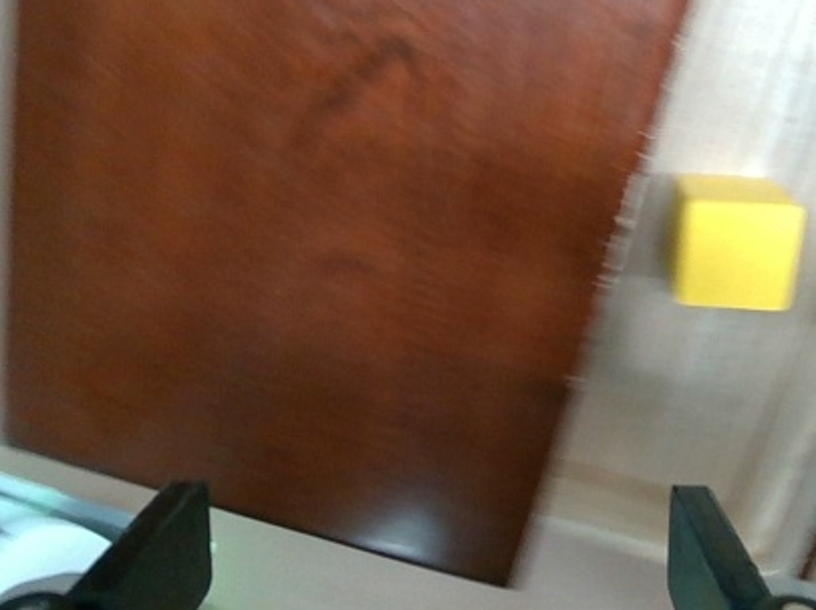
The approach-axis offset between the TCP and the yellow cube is 7 inches.
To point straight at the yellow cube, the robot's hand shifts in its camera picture up.
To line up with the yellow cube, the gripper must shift right.
